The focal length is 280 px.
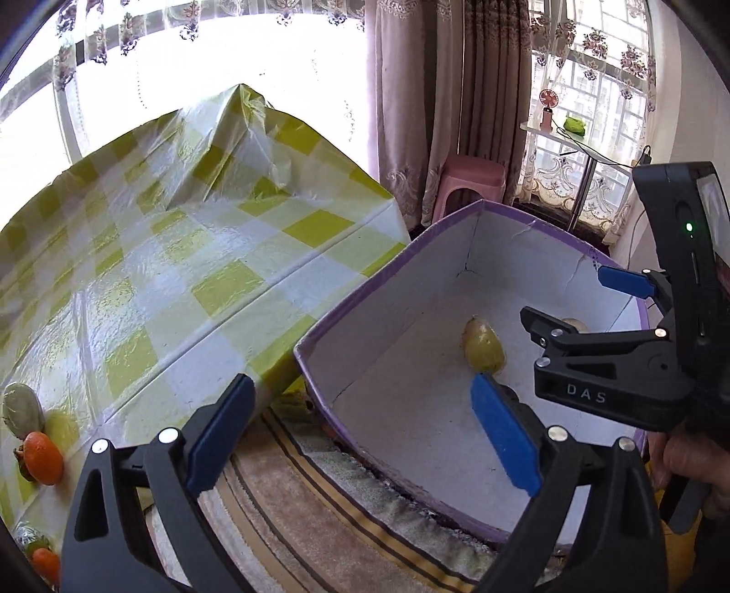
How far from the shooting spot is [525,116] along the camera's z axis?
1.011m

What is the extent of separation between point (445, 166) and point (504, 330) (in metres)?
0.978

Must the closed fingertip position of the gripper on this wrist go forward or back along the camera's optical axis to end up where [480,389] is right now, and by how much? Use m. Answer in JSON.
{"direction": "back", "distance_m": 0.032}

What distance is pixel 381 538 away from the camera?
0.106 meters

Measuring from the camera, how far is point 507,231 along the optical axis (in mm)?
325

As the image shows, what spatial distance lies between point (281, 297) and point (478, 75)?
4.987 ft

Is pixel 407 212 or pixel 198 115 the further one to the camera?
pixel 407 212

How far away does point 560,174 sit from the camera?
4.238 feet

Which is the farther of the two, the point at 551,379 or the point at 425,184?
the point at 425,184

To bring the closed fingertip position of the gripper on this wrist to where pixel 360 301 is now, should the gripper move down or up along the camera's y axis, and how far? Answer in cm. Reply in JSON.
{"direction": "up", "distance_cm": 3.4}

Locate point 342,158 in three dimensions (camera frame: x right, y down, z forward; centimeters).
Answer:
(-2.5, -16.9, 30.6)

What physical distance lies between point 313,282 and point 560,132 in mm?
1302

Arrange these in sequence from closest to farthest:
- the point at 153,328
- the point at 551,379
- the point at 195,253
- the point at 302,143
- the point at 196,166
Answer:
the point at 551,379 < the point at 153,328 < the point at 195,253 < the point at 302,143 < the point at 196,166

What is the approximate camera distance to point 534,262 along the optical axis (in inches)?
12.66

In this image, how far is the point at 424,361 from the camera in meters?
0.295

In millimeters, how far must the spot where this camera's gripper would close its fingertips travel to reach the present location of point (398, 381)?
160

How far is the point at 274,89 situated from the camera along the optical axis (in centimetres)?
64.1

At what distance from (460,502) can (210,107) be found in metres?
0.616

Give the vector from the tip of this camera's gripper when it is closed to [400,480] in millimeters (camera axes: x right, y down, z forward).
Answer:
(18, 53, -15)

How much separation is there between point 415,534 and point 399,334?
0.223 metres

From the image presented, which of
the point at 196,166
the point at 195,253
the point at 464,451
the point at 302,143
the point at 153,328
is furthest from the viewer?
the point at 196,166

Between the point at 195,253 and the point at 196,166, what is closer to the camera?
the point at 195,253

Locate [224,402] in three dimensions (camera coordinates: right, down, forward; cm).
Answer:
(-4.8, 3.5, 8.4)

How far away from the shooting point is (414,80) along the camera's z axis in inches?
29.51

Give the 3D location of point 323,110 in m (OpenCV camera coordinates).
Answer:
(-0.141, -0.663, 0.814)

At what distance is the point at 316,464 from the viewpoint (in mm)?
156

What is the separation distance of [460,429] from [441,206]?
1114 mm
